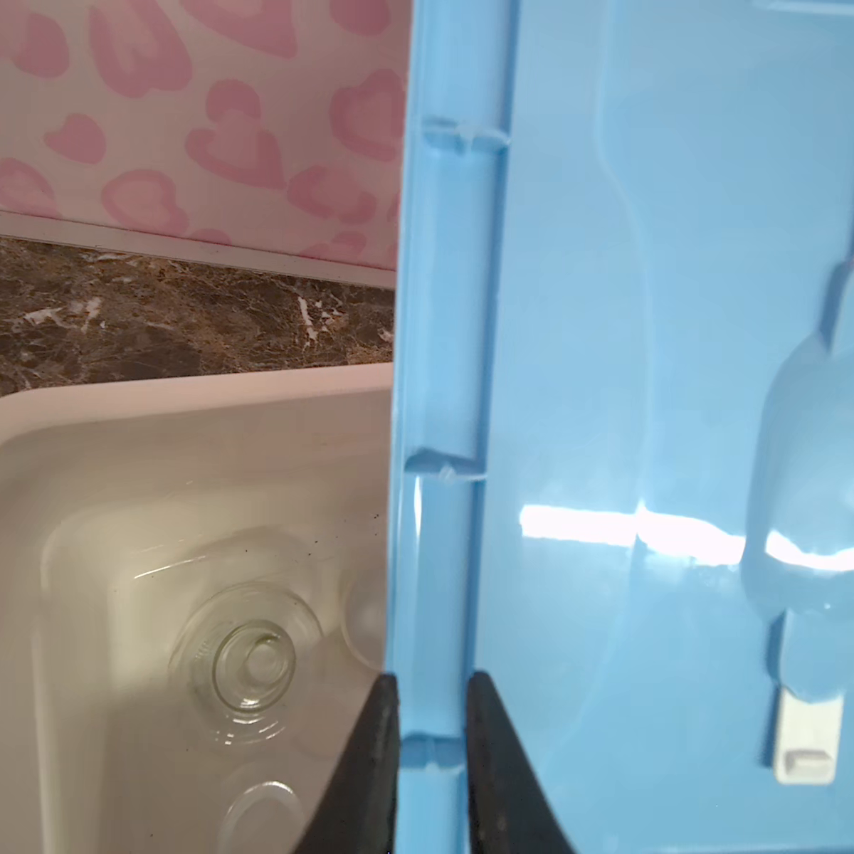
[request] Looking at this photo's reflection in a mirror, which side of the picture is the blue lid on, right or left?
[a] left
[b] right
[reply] a
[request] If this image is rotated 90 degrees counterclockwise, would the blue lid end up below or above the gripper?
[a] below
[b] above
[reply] b
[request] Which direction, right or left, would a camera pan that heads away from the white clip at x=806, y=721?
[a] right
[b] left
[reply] b
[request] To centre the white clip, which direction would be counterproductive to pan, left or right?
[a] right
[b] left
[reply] b
